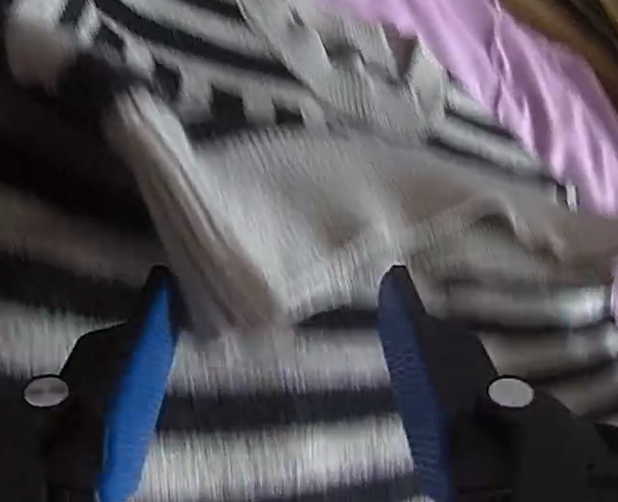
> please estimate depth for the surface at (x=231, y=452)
16.3cm
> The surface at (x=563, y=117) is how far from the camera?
44.2cm
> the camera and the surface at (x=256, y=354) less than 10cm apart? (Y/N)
N
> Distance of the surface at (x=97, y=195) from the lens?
15.3cm
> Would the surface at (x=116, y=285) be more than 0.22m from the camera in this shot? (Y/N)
N
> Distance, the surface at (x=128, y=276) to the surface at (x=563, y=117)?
40.6cm
